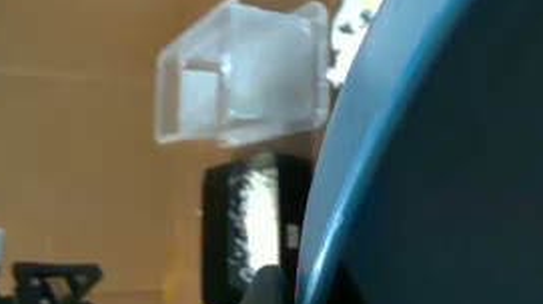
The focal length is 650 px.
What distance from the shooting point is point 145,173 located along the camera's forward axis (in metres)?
1.24

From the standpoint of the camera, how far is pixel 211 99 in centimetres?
95.3

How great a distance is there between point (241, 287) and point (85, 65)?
0.56m

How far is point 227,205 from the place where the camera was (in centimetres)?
92.9

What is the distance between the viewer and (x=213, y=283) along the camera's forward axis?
0.92m

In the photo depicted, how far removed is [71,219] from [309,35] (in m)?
0.66

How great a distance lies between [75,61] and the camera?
1196mm

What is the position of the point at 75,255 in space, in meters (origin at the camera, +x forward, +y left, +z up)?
(1.182, 0.345, -0.179)

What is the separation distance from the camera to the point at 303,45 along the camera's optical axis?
71.4 cm

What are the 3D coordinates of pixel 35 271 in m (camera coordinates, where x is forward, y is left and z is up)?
(0.602, 0.211, -0.105)

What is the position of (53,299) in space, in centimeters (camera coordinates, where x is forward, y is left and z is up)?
(60.3, 19.5, -13.0)

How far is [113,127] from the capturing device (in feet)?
4.00

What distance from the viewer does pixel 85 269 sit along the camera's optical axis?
0.63 m

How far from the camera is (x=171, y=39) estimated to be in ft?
4.15
